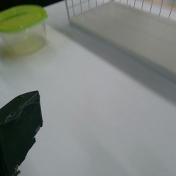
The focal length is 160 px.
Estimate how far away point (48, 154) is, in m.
0.188
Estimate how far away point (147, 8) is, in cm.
42.4
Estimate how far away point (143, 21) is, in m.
0.353
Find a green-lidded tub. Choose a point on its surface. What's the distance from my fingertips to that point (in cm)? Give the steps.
Where the fingertips would meet: at (113, 97), depth ≈ 11.2 cm
Green-lidded tub: at (20, 27), depth ≈ 27.2 cm
Forward = object depth − fingertip depth = 27.2 − 11.2 = 16.0 cm
Right of the fingertips ≈ -14.7 cm
Down from the fingertips ≈ -11.0 cm
Straight-line distance = √(forward² + right² + down²) = √(16.0² + (-14.7)² + (-11.0)²) = 24.4 cm
